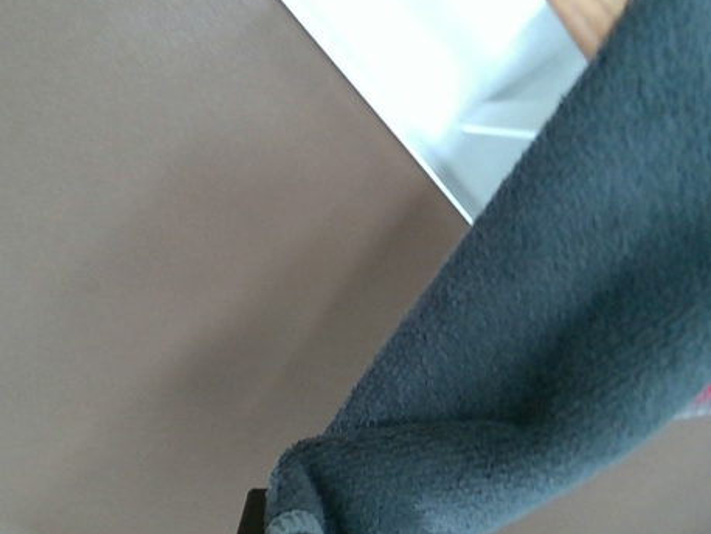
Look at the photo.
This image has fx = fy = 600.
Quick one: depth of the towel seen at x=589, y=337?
I'd say 5.8 inches.

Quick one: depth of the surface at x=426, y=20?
I'd say 10.2 inches.

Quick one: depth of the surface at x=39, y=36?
I'd say 9.3 inches.

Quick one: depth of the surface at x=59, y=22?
I'd say 9.3 inches.

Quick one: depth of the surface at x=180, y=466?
I'd say 11.7 inches.

